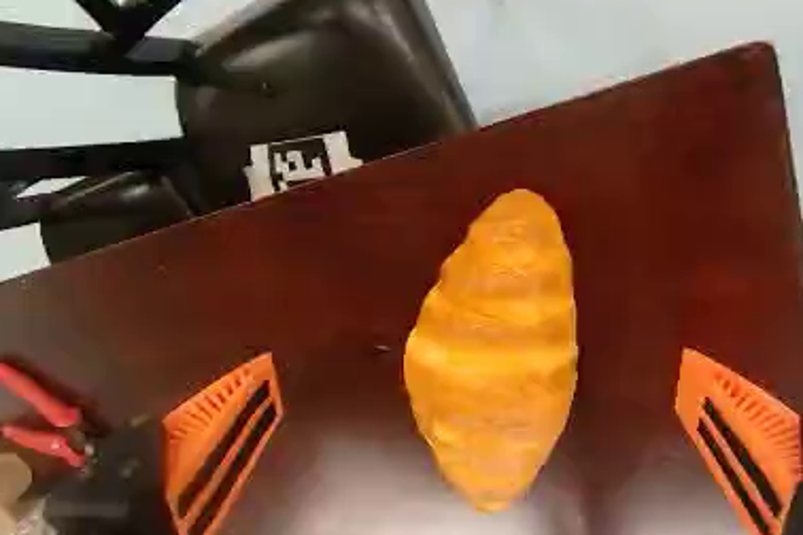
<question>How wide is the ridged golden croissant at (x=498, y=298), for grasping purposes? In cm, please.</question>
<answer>approx. 6.4 centimeters</answer>
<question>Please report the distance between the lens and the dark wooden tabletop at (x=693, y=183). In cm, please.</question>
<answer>approx. 17.0 centimeters</answer>
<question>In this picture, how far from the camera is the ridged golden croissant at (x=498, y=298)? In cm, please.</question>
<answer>approx. 17.2 centimeters</answer>
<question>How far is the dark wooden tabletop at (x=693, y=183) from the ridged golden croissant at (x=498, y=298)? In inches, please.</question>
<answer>approx. 3.0 inches</answer>
